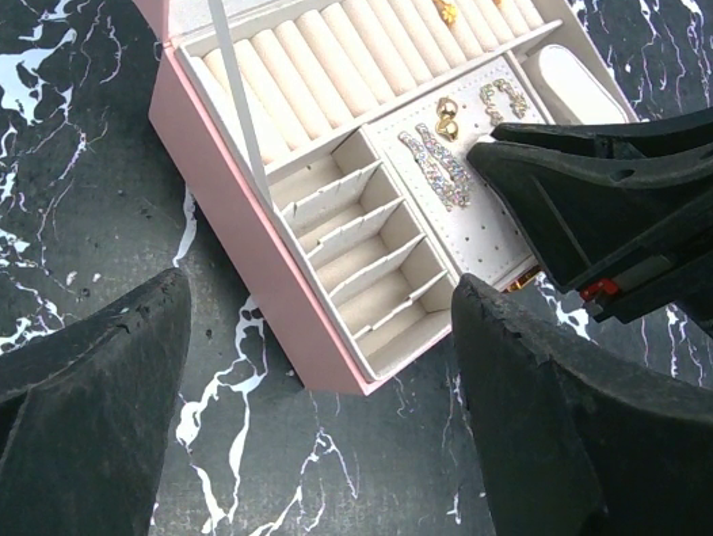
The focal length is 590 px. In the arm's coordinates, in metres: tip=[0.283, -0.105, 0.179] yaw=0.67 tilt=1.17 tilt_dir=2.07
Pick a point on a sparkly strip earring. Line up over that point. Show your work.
Sparkly strip earring: pixel (441, 152)
Where the gripper would land: (199, 330)
Gap right in the image ≈ 0.099 m
Gap up in the image ≈ 0.083 m
Image right, in the arm's axes = (cos(yaw), sin(yaw)) = (cos(0.67), sin(0.67)) = (0.784, 0.621)
Image up, in the arm's axes = (-sin(yaw), cos(yaw)) = (-0.621, 0.784)
Move = gap right · image right + gap up · image up = 0.099 · (0.784, 0.621) + 0.083 · (-0.621, 0.784) = (0.026, 0.127) m
New position = tip + move = (0.283, -0.105) + (0.026, 0.127) = (0.309, 0.022) m
Length of the move = √(0.026² + 0.127²) = 0.130 m
Lined up before moving (within 0.02 m)? 0.130 ≥ 0.02, so no
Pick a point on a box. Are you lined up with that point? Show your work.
Box: pixel (380, 23)
Where the gripper would land: (199, 330)
Gap right in the image ≈ 0.072 m
Gap up in the image ≈ 0.154 m
Image right, in the arm's axes = (cos(yaw), sin(yaw)) = (cos(0.67), sin(0.67)) = (0.784, 0.621)
Image up, in the arm's axes = (-sin(yaw), cos(yaw)) = (-0.621, 0.784)
Move = gap right · image right + gap up · image up = 0.072 · (0.784, 0.621) + 0.154 · (-0.621, 0.784) = (-0.039, 0.165) m
New position = tip + move = (0.283, -0.105) + (-0.039, 0.165) = (0.244, 0.060) m
Length of the move = √((-0.039)² + 0.165²) = 0.170 m
Lined up (within 0.02 m)? 0.170 ≥ 0.02, so no
